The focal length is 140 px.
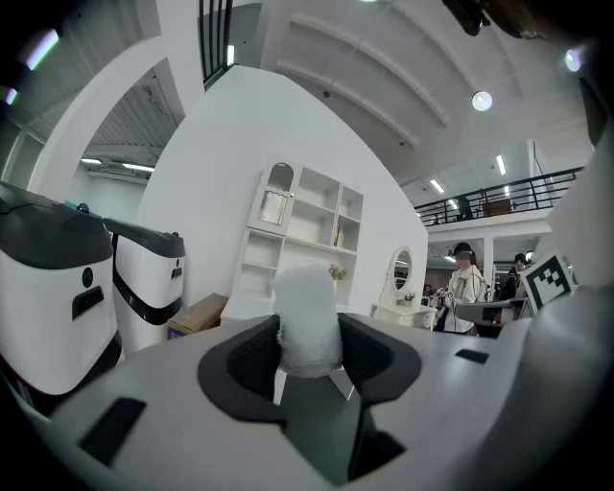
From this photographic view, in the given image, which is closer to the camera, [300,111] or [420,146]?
[300,111]

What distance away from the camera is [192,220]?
102.8cm

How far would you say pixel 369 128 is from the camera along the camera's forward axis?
13.069ft

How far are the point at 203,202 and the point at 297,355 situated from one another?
4.573ft

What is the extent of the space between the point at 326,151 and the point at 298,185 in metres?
0.634

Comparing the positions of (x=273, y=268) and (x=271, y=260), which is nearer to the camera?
(x=273, y=268)

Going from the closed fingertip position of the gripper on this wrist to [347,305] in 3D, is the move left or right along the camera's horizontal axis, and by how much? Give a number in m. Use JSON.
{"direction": "right", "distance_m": 0.359}

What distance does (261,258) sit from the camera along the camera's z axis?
1240 millimetres

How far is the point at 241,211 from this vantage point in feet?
3.877

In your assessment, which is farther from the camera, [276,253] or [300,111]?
[300,111]

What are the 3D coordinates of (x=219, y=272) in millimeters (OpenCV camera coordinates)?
(-748, 233, 1096)

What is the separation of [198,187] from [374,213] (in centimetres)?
197.9

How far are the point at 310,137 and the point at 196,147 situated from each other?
123.5 centimetres

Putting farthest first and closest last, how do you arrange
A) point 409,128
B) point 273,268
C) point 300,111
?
point 409,128 → point 300,111 → point 273,268

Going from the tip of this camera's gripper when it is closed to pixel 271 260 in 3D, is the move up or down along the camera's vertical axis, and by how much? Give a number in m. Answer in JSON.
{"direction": "down", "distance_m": 0.082}

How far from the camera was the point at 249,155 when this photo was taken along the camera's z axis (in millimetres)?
1217

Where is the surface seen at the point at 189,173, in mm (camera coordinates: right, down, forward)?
(-1073, -654, 1011)

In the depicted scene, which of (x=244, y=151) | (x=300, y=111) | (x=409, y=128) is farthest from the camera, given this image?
(x=409, y=128)

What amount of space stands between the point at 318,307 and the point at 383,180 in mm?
2354

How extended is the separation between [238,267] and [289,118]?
1.743m

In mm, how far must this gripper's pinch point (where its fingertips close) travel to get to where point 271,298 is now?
1047

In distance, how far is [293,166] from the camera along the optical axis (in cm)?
111.5

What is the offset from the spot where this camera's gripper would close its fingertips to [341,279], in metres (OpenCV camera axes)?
(0.315, 0.286, 1.274)

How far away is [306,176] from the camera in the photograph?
129.9 centimetres

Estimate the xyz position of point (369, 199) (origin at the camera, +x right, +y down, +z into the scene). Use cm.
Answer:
(80.3, -59.1, 176.0)

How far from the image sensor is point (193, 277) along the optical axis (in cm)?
101.2

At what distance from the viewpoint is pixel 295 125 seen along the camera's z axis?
141.3 centimetres
